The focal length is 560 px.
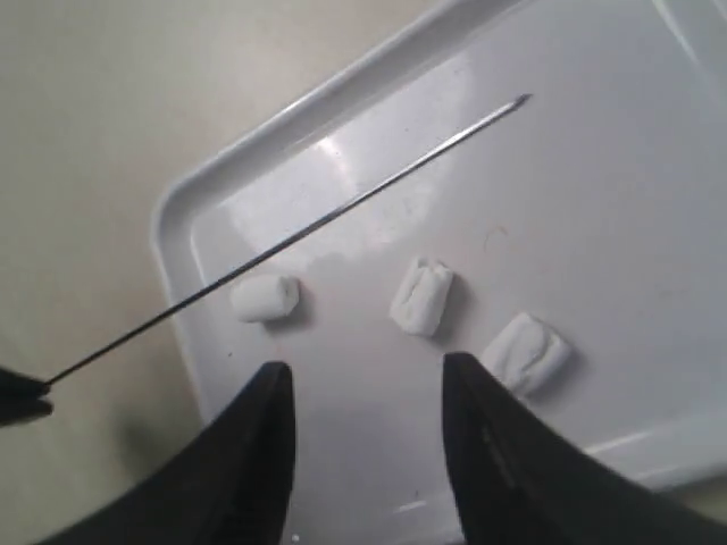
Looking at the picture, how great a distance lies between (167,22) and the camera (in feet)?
1.01

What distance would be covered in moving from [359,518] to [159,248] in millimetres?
161

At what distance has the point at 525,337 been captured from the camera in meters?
0.21

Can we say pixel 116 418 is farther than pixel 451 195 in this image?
Yes

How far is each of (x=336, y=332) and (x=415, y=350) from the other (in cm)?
3.7

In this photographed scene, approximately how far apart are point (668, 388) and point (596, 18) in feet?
0.45

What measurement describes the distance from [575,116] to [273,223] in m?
0.14

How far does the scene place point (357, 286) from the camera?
247 millimetres

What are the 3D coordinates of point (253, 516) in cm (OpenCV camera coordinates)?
(-1.6, 4.0, 8.4)

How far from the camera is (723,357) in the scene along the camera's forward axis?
0.19 m

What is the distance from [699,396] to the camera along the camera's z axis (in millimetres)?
190

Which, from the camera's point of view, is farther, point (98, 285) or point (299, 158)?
point (98, 285)

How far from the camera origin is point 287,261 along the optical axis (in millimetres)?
263

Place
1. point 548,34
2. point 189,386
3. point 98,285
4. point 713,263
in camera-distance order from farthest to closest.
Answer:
point 98,285 → point 189,386 → point 548,34 → point 713,263

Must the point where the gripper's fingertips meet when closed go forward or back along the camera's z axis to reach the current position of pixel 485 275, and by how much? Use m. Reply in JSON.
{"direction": "forward", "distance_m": 0.103}

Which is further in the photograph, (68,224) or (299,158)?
(68,224)

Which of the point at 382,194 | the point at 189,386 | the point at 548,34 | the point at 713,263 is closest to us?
the point at 713,263

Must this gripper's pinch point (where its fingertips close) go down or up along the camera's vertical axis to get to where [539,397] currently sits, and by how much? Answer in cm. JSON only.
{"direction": "down", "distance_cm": 2.3}

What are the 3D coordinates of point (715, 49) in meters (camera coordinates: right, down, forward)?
(0.120, -0.068, 0.192)

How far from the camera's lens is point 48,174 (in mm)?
343

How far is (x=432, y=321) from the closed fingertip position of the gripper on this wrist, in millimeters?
108

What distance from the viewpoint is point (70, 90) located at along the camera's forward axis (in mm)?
339

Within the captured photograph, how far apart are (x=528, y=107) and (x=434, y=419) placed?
130mm

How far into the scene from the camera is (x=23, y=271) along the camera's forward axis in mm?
346

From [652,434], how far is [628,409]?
0.01 meters

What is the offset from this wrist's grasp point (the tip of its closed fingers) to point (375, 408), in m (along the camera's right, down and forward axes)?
(0.004, 0.035, 0.119)

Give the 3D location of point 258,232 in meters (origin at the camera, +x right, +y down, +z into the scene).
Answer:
(-0.050, -0.008, 0.272)
